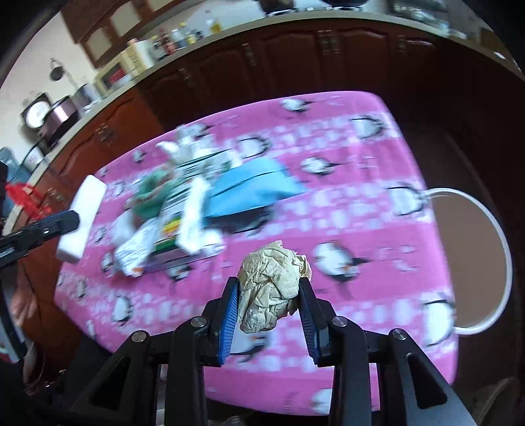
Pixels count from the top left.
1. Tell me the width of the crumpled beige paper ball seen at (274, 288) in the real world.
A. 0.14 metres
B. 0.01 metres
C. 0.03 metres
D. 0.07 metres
C
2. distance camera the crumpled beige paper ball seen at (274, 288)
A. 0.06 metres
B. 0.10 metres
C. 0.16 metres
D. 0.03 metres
B
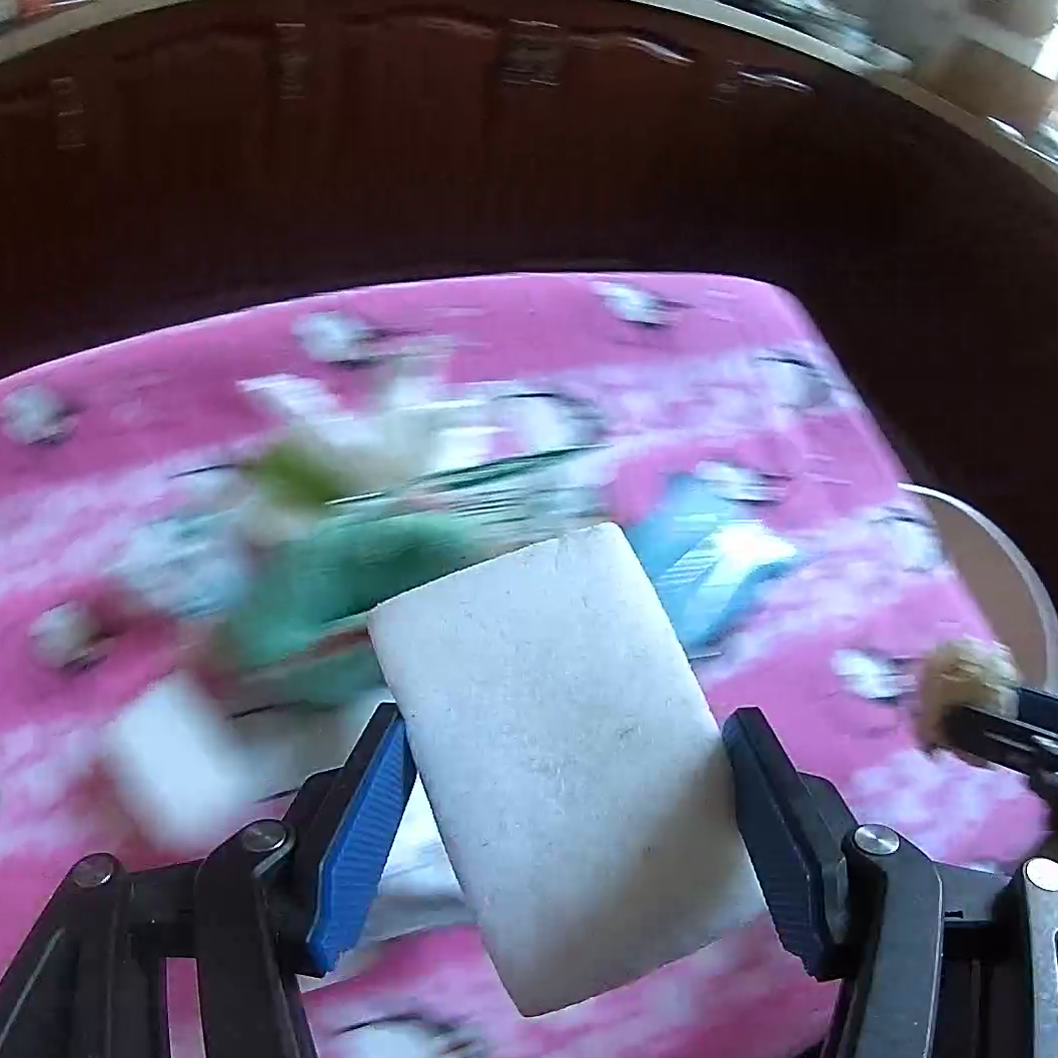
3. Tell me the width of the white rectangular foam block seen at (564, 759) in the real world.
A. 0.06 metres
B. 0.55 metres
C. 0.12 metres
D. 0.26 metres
A
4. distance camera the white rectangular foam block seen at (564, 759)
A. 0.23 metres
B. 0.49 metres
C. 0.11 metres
C
